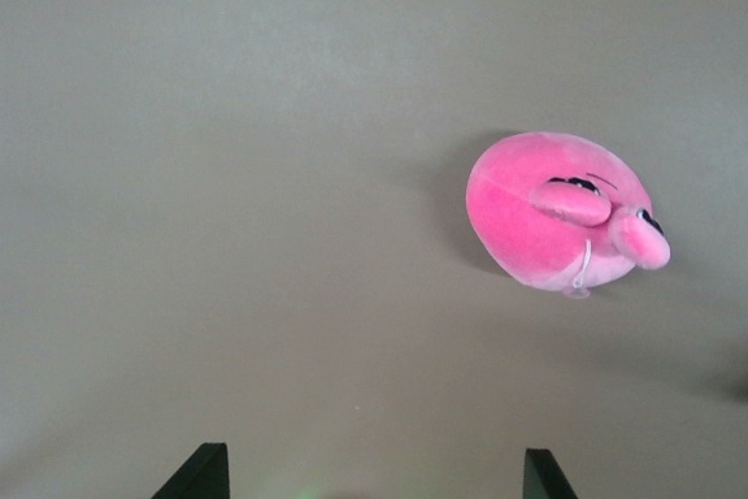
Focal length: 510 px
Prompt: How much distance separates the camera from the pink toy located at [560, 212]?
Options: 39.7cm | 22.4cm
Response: 39.7cm

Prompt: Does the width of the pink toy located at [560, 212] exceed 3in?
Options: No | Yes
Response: Yes

